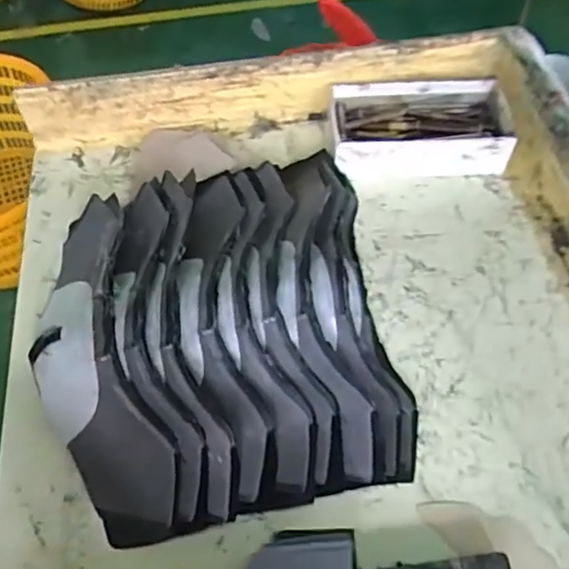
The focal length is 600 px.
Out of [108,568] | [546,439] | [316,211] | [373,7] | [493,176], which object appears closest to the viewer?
[108,568]

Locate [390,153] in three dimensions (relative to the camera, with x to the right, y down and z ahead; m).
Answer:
(0.109, -0.134, 0.615)

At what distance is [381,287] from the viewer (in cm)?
57.1

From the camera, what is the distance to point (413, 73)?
2.222 feet

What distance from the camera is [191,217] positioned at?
1.910 ft

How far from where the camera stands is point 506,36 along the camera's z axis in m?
0.65

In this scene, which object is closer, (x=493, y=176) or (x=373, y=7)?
(x=493, y=176)

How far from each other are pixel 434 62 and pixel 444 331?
1.035 feet

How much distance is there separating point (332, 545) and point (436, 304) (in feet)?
0.82

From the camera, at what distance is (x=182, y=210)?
556mm

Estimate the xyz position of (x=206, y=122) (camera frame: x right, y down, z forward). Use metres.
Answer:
(-0.088, -0.185, 0.683)

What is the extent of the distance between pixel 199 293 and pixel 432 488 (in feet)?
0.80

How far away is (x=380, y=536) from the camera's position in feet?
1.46

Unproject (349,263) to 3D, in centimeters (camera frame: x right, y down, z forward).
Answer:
(6.0, -1.9, 55.6)

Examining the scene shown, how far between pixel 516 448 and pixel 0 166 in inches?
64.61

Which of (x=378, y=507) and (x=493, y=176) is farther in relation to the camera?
(x=493, y=176)

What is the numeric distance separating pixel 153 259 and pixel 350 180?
225 mm

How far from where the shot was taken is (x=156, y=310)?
1.685ft

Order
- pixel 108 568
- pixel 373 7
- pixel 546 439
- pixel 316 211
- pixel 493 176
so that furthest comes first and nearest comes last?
pixel 373 7, pixel 493 176, pixel 316 211, pixel 546 439, pixel 108 568

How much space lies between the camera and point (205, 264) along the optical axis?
542mm

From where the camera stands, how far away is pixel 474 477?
0.47 metres

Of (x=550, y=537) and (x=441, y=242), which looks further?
(x=441, y=242)

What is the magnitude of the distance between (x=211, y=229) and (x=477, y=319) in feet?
0.86
